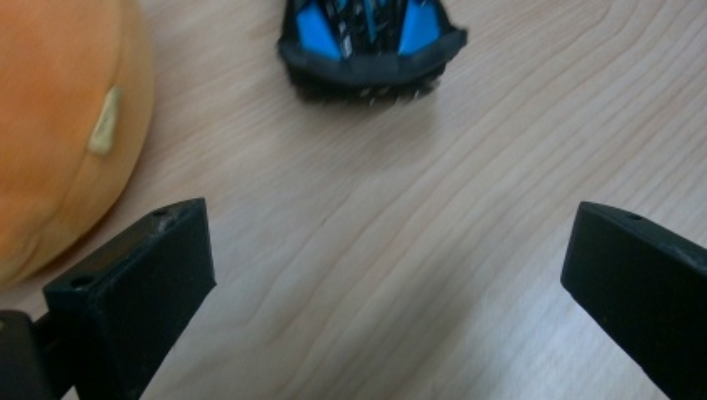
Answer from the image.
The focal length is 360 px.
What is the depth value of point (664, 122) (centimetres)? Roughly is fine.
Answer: 15 centimetres or so.
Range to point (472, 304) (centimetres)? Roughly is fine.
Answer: Around 13 centimetres.
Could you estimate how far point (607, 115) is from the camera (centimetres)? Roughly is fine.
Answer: About 15 centimetres.
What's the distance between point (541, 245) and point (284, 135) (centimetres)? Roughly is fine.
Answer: Straight line: 11 centimetres.
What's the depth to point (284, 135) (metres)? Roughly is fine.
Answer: 0.15 metres, roughly.
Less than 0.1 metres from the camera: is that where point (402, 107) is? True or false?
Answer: False.
